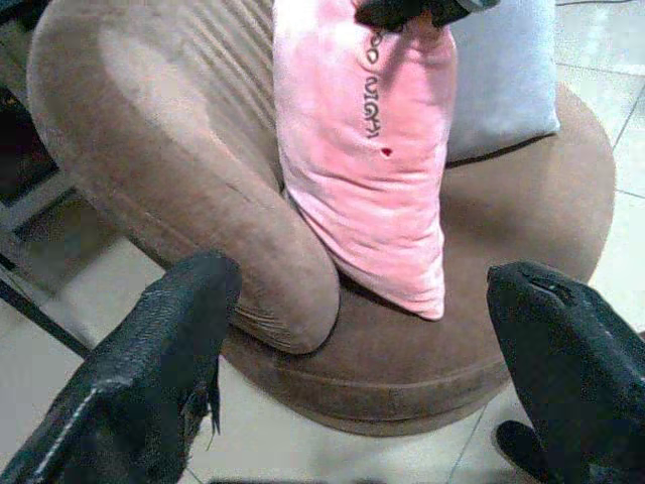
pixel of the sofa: <152, 162>
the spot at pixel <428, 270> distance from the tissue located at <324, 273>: not found
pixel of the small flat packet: not in this picture
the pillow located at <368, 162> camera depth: 405 mm
